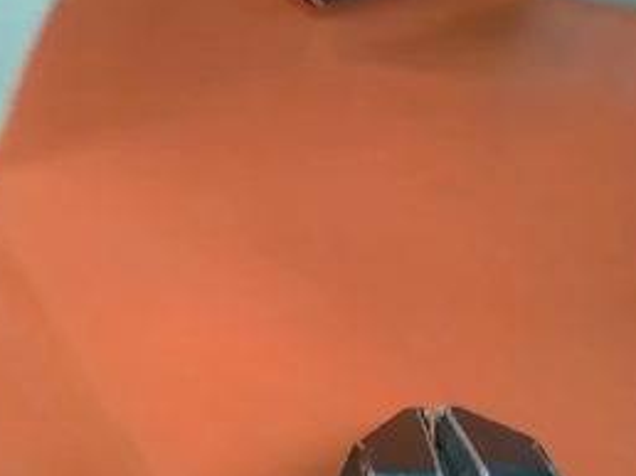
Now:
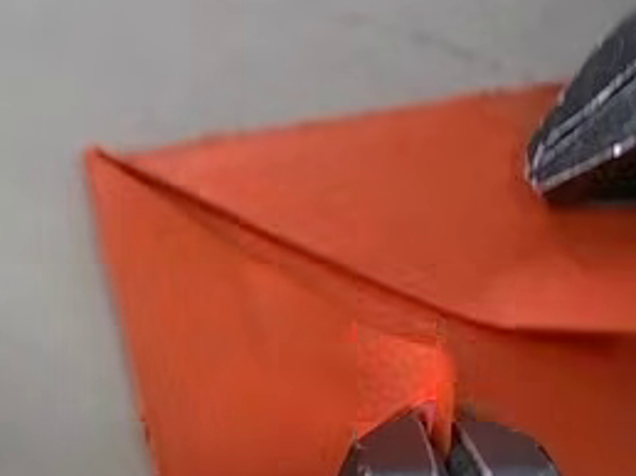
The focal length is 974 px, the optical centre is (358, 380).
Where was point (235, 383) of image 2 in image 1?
[198, 278]
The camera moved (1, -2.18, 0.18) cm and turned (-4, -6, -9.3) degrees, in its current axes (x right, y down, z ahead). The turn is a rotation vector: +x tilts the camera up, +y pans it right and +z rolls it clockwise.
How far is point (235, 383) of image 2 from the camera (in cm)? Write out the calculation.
In image 1: (198, 278)
Lens distortion: small
Without the rotation = (198, 278) rotated by (4, 6, 9.3) degrees = (324, 194)
Parallax in y = 194 - 383 = -189 px
Pixels from centre = 194 - 380 = -186 px
Depth = (focal length · move down - pixels from centre · move ahead) / parallax = (974 · (-2.18) - (-186) · 0.18) / (-189) = (-2123.32 - (-33.48)) / (-189) = -2089.84 / (-189) = 11.1 cm
